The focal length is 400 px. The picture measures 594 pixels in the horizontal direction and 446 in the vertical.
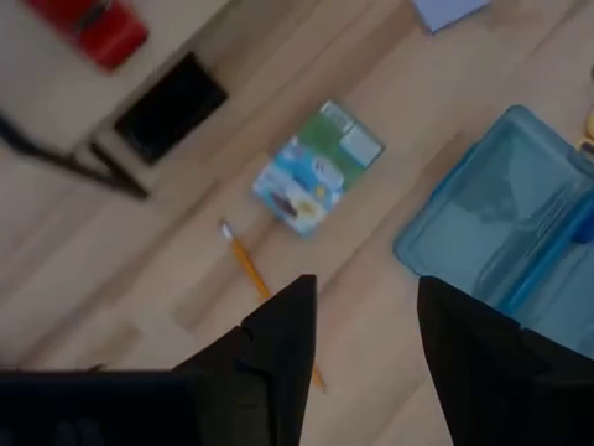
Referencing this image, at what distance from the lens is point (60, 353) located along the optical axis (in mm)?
382

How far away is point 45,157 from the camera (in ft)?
0.753

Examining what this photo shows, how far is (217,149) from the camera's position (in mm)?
397

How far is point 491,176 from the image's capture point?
0.400 meters

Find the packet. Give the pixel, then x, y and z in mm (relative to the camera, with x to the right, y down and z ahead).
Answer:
[317,167], at (20, -51, 370)

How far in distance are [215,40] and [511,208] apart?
1.134ft

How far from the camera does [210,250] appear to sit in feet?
1.280

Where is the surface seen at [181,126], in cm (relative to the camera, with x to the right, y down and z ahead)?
(-10.7, -8.9, 38.6)

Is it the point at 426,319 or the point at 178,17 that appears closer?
the point at 426,319

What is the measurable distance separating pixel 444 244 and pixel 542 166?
0.139 meters

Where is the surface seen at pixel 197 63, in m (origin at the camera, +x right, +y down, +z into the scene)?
(-0.093, -0.151, 0.390)

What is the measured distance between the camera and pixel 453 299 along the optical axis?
85 millimetres

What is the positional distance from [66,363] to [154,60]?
0.288m

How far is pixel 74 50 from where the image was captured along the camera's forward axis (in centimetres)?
25.2

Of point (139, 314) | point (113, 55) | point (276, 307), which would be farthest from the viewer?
point (139, 314)

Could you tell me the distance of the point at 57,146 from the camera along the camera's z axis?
0.246 metres

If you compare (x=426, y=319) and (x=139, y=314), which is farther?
(x=139, y=314)

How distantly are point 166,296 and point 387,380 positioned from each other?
0.746ft
